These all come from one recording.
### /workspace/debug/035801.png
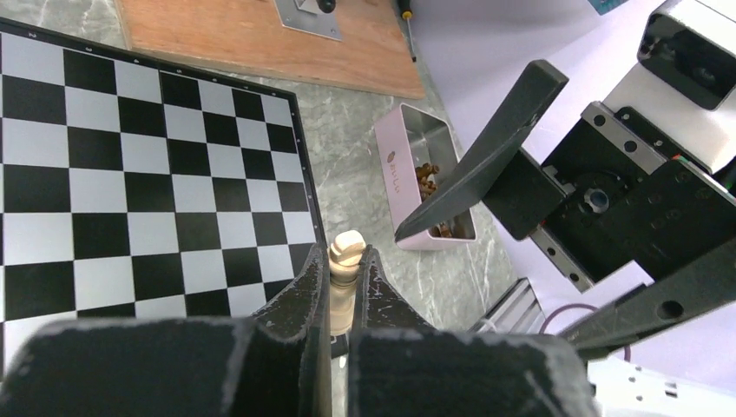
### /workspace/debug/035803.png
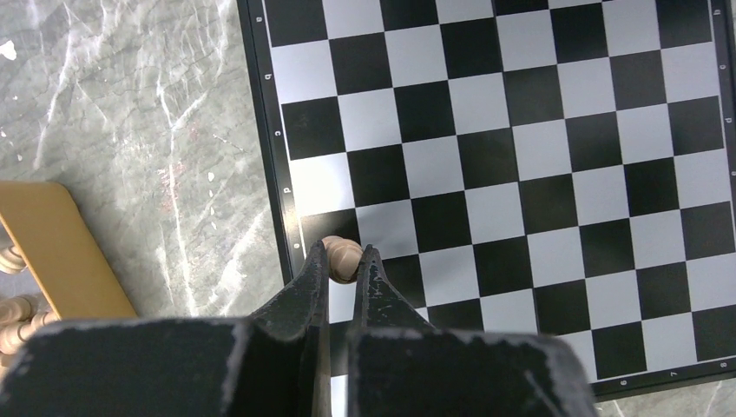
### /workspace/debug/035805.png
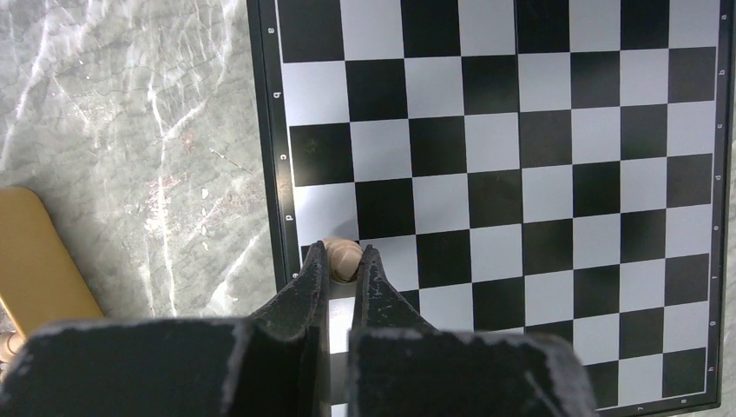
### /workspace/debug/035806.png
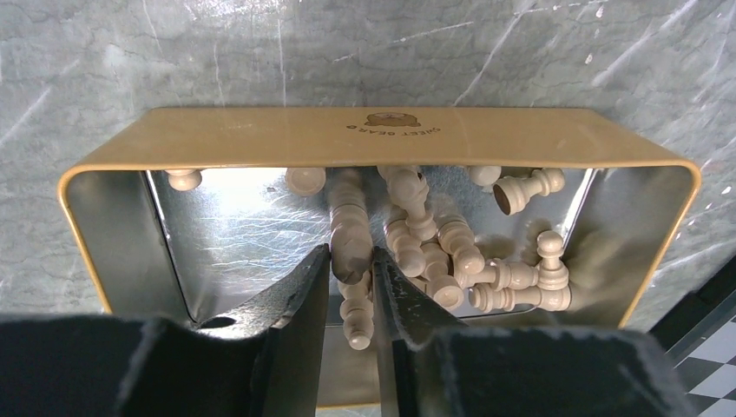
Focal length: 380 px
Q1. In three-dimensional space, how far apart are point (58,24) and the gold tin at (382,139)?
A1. Going straight from point (58,24) to the gold tin at (382,139) covers 112 mm.

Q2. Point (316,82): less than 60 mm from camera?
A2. No.

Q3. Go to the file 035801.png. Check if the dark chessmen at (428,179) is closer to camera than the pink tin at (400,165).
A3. No.

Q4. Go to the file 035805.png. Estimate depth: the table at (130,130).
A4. The estimated depth of the table at (130,130) from the camera is 199 mm.

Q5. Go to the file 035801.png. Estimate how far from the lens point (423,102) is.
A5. The range from the camera to point (423,102) is 650 mm.

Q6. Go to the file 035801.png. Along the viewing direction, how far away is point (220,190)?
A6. The camera is separated from point (220,190) by 318 mm.

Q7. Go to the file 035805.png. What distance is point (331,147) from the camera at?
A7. From the lens, point (331,147) is about 198 mm away.

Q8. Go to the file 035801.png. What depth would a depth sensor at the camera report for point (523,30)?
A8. Point (523,30) is at a depth of 601 mm.

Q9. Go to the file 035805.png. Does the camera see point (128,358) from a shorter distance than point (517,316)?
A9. Yes.

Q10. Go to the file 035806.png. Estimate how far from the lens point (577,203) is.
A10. Point (577,203) sits 176 mm from the camera.

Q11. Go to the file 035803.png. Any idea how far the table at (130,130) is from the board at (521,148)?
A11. In the real scene, the table at (130,130) and the board at (521,148) are separated by 229 mm, point to point.

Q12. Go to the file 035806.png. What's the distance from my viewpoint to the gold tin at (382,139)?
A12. Seen from the camera, the gold tin at (382,139) lies at a depth of 113 mm.

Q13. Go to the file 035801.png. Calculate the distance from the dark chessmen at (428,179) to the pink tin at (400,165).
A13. A straight line from the dark chessmen at (428,179) to the pink tin at (400,165) would be 99 mm long.

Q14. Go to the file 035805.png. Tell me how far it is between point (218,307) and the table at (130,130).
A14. The distance separating point (218,307) and the table at (130,130) is roughly 108 mm.

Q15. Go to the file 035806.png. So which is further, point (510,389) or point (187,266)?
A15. Seen from the camera, of point (510,389) and point (187,266) the further one is point (187,266).

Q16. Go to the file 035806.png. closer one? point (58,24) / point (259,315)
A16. Depth-wise, of point (58,24) and point (259,315), the nearer is point (259,315).

